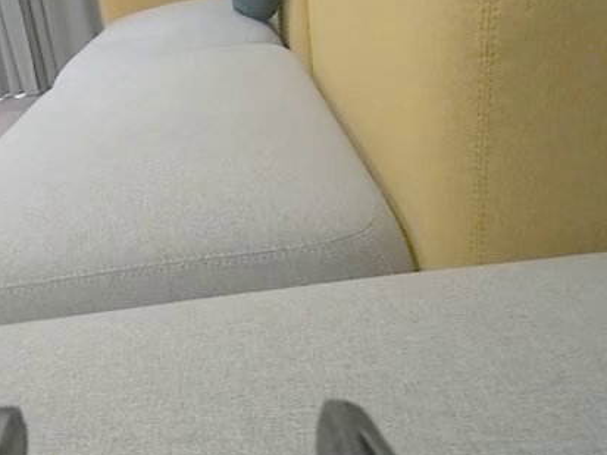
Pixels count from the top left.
From where this photo was taken, how far away is the spot at pixel column 74, row 452? No need to be exact.
0.32 m
Which one is less deep in the scene, the spot at pixel column 404, row 286 or the spot at pixel column 27, row 66?
the spot at pixel column 404, row 286
The spot at pixel column 449, row 8 — depth? No need to be exact.
0.61 m
Which one is more in the foreground, the spot at pixel column 559, row 119 or the spot at pixel column 74, row 178?
the spot at pixel column 559, row 119
Is the spot at pixel column 206, row 449 less than 0.15 m out from the lens? Answer yes or no.
no
